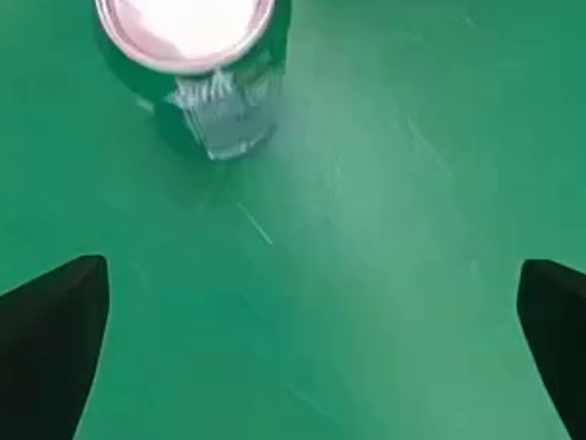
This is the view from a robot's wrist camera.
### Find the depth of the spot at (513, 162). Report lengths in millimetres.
306mm.

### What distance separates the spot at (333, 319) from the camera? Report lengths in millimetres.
296mm.

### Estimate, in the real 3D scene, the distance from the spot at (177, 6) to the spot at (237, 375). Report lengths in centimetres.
17.8cm.

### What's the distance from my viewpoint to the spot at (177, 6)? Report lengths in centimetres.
17.3cm.

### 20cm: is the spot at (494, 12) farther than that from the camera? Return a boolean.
True

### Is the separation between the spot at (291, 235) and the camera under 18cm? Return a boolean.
False

